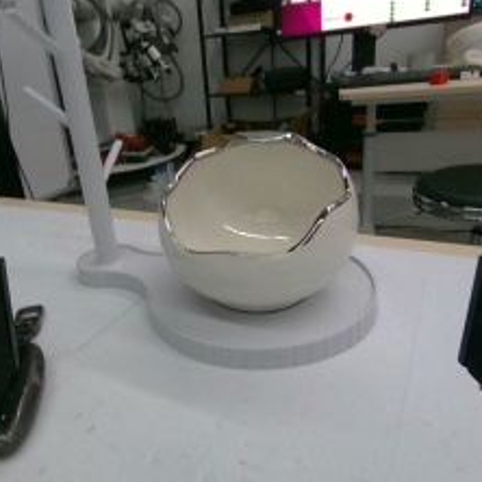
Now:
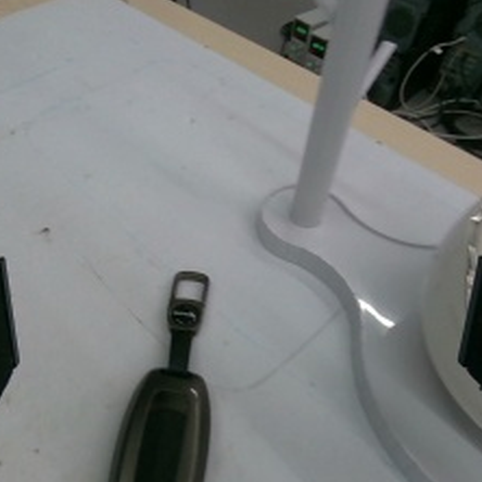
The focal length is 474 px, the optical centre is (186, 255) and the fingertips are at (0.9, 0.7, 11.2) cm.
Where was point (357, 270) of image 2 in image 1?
[144, 273]
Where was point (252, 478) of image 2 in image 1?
[82, 388]
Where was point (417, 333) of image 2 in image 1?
[182, 282]
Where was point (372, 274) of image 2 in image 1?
[155, 273]
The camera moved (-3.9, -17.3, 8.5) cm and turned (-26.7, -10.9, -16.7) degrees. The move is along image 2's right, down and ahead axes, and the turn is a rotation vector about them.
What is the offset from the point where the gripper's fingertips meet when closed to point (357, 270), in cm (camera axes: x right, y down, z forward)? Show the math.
Match in image 1: (144, 273)
Lens distortion: small
With the camera's turn undone = (144, 273) rotated by (26.7, 10.9, 16.7) degrees = (266, 41)
Disparity in y = 41 − 270 = -229 px
Pixels from centre = 41 − 255 = -214 px
Depth = (focal length × move down − pixels from centre × move ahead) / disparity = (474 × (-17.3) − (-214) × 8.5) / (-229) = (-8200.2 − (-1819)) / (-229) = -6381.2 / (-229) = 27.9 cm
Right of the camera = (x − centre x) × depth / focal length = (357 − 186) × 27.9 / 474 = 10.1 cm
Down from the camera = (y − centre y) × depth / focal length = (270 − 255) × 27.9 / 474 = 0.9 cm
From the fingertips = (right, down, depth) − fingertips = (10.1, 0.9, 27.9) − (0.9, 0.7, 11.2) = (9.2, 0.2, 16.7) cm
Would closing now pinch that exact spot? no
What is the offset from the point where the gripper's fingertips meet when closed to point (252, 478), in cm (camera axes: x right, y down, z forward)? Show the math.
Match in image 1: (82, 388)
Lens distortion: small
With the camera's turn undone = (82, 388) rotated by (26.7, 10.9, 16.7) degrees = (174, 143)
Disparity in y = 143 − 478 = -335 px
Pixels from centre = 143 − 255 = -112 px
Depth = (focal length × move down − pixels from centre × move ahead) / disparity = (474 × (-17.3) − (-112) × 8.5) / (-335) = (-8200.2 − (-952)) / (-335) = -7248.2 / (-335) = 21.6 cm
Right of the camera ≈ 3.1 cm
Down from the camera ≈ 10.3 cm
From the fingertips = (right, down, depth) − fingertips = (3.1, 10.3, 21.6) − (0.9, 0.7, 11.2) = (2.2, 9.6, 10.4) cm
Would closing now pinch that exact spot? no
